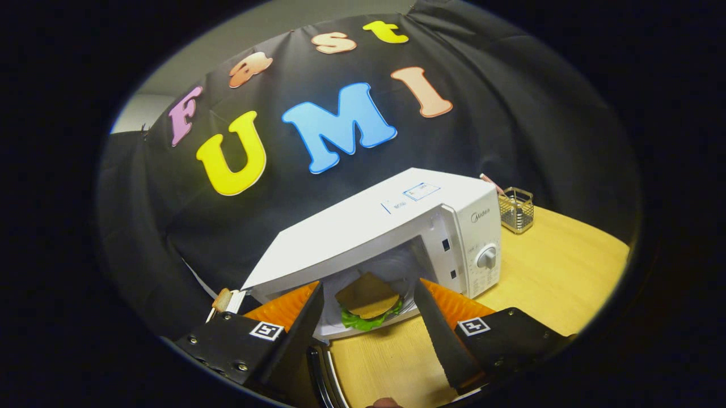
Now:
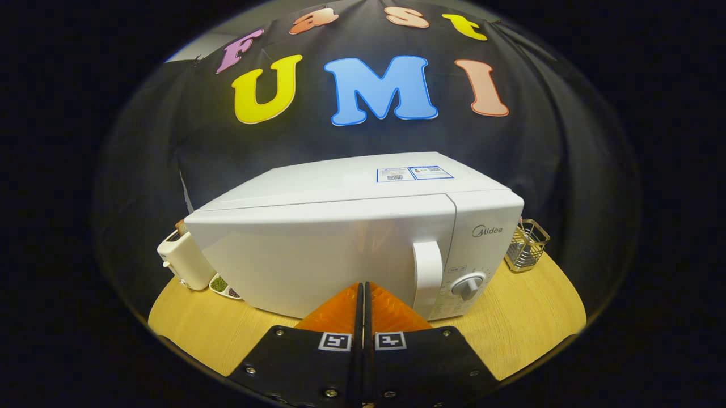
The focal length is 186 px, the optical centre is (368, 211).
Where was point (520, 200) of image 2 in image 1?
[494, 185]
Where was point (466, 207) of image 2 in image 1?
[461, 206]
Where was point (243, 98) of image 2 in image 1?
[215, 170]
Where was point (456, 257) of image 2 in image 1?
[468, 241]
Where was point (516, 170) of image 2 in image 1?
[480, 151]
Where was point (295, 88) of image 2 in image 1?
[263, 147]
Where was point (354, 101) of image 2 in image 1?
[323, 145]
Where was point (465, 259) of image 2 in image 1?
[475, 239]
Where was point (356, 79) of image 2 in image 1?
[316, 123]
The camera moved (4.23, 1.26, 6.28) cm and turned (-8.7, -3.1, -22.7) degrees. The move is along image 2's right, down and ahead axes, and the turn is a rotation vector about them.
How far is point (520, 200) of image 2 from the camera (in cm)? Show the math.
Match in image 1: (494, 185)
Lens distortion: too large to triangulate
Estimated depth ≈ 12.0 cm
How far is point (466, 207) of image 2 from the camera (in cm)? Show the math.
Match in image 1: (461, 206)
Lens distortion: too large to triangulate
Estimated depth ≈ 12.6 cm
